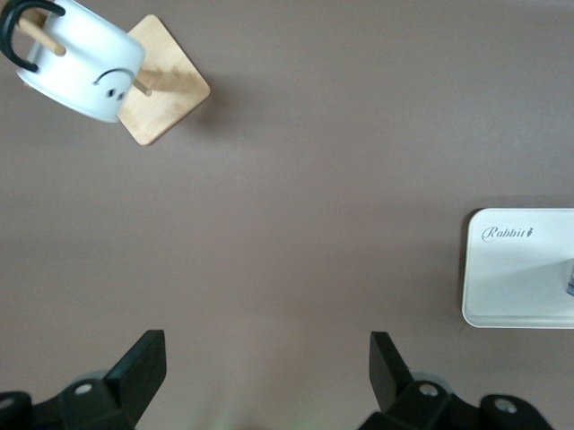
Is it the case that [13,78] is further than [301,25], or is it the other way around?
[13,78]

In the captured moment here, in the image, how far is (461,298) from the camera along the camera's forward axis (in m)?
0.64

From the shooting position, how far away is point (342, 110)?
0.60 meters

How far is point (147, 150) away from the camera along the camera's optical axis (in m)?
0.62

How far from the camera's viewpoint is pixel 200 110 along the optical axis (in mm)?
609

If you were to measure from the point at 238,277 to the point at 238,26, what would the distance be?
1.448ft

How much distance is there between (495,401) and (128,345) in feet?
2.38

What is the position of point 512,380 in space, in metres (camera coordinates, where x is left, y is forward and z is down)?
(-0.424, 0.656, 0.308)

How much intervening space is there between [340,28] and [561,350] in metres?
0.71

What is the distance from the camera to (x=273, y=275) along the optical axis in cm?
64.9

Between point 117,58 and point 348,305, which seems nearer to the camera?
point 117,58

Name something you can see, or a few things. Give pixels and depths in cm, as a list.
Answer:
- cup (84, 64): 30.7 cm

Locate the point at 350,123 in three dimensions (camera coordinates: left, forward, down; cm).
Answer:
(-10.4, 60.0, -16.6)

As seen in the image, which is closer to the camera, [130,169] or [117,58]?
[117,58]

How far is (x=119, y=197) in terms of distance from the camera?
2.102ft

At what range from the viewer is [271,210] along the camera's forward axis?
0.63m

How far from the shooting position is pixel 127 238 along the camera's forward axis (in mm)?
652

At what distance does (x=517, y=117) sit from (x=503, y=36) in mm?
135
